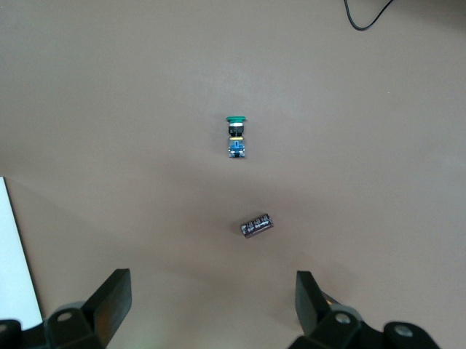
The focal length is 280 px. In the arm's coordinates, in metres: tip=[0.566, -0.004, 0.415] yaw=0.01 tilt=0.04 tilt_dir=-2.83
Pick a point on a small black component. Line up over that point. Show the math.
Small black component: pixel (261, 223)
Going straight down, the gripper lands at: (235, 178)
Gap right in the picture: about 0.050 m
Gap up in the picture: about -0.089 m
Picture right, in the arm's axes = (cos(yaw), sin(yaw)) = (cos(0.01), sin(0.01)) = (1.000, 0.010)
Picture up, in the arm's axes = (-sin(yaw), cos(yaw)) = (-0.010, 1.000)
Move = gap right * picture right + gap up * picture up = 0.050 * (1.000, 0.010) + (-0.089) * (-0.010, 1.000) = (0.051, -0.088) m
Goal = tip + move = (0.566, -0.004) + (0.051, -0.088) = (0.617, -0.092) m
Distance to move = sqrt(0.051^2 + (-0.088)^2) = 0.102 m
Lined up before moving (within 0.02 m)? 0.102 >= 0.02, so no
